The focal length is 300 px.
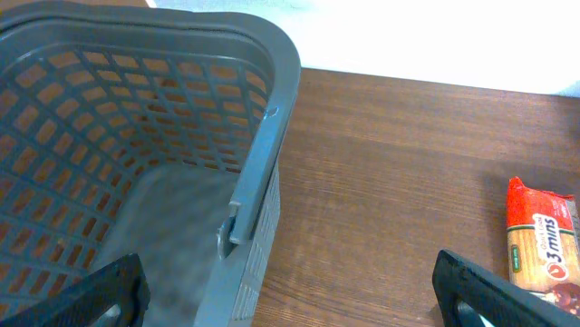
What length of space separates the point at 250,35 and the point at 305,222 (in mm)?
287

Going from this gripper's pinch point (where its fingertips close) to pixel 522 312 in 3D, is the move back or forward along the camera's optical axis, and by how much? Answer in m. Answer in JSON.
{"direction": "back", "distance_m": 0.034}

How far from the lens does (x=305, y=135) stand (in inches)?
20.18

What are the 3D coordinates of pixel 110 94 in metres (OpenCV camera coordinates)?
(-0.210, -0.080, 0.338)

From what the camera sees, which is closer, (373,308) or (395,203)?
(373,308)

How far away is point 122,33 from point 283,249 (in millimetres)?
320

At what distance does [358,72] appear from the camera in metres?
0.57

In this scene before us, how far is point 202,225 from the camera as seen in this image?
0.41 m

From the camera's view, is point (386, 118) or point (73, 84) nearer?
point (73, 84)

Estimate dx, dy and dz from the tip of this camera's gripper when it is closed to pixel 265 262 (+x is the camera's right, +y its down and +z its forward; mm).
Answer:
(-32, 90, 277)

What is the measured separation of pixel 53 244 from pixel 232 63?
0.29 m

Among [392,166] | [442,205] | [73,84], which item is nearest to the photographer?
[73,84]

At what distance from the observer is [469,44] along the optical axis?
466 mm

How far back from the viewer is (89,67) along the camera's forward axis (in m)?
0.30

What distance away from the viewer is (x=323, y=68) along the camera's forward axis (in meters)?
0.58

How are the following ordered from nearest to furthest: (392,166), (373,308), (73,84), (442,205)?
1. (73,84)
2. (373,308)
3. (442,205)
4. (392,166)

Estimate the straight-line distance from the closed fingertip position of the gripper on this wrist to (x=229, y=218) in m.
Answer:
0.07

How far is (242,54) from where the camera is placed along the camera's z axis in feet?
0.79

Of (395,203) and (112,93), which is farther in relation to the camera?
(395,203)

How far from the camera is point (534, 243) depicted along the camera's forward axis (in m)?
0.35

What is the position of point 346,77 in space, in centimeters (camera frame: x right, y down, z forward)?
(10.6, -16.6, 56.6)

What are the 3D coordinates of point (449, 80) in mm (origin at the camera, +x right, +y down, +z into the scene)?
(290, -153, 533)

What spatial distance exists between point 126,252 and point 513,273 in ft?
1.65

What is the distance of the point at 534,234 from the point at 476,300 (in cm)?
38.7

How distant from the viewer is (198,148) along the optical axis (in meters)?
0.40

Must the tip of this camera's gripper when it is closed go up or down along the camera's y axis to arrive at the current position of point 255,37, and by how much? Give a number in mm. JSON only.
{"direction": "up", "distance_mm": 129}

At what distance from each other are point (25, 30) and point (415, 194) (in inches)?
19.31
